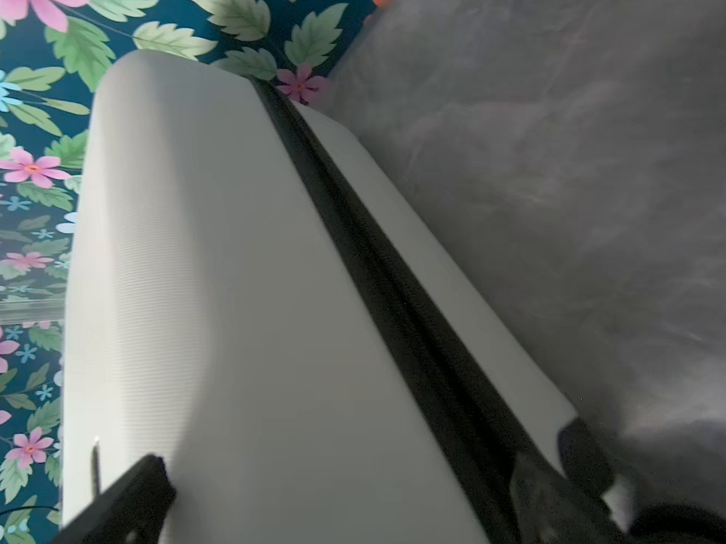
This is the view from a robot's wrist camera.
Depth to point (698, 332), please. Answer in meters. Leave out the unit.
0.180
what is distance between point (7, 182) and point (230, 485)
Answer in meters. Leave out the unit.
0.559
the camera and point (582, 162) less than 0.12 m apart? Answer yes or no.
no
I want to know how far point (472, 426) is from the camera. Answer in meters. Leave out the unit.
0.129
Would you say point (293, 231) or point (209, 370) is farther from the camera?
point (293, 231)
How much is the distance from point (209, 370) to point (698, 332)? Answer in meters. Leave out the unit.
0.211
